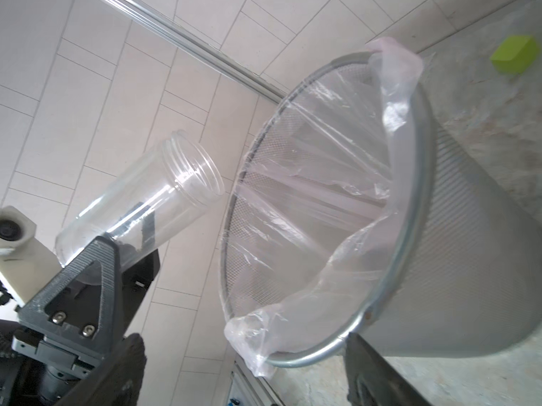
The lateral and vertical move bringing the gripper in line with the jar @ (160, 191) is 0.06 m left and 0.02 m up.
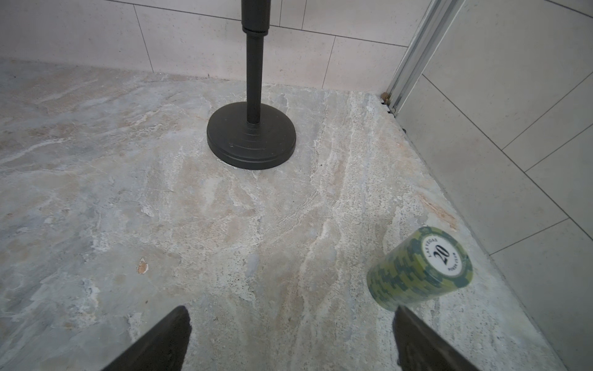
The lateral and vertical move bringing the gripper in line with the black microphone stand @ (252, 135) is 0.04 m left and 0.04 m up.
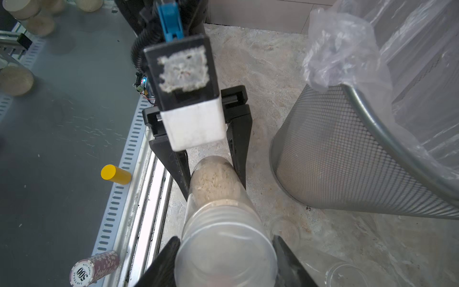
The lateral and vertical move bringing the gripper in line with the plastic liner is 0.10 m right and 0.10 m up.
